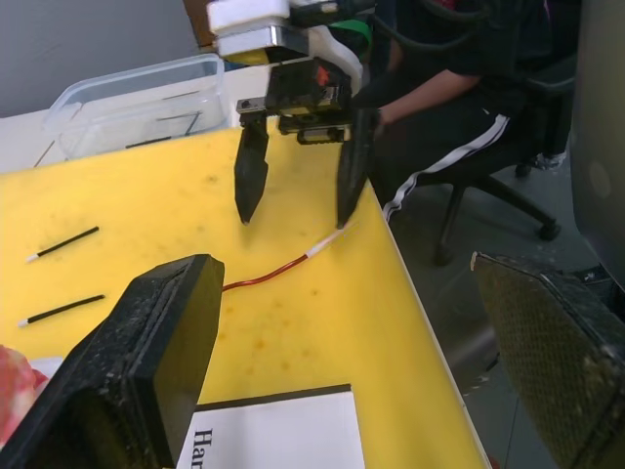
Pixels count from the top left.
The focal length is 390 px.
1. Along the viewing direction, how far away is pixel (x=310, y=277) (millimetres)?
About 255 millimetres.
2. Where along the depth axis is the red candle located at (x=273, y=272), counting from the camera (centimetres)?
About 26.0 centimetres.
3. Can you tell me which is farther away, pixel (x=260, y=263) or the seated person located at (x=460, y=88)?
The seated person located at (x=460, y=88).
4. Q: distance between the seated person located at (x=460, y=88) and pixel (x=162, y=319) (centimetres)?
About 99.8 centimetres.
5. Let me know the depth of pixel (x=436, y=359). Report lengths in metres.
About 0.203 metres.
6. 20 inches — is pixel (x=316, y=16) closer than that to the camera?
Yes.
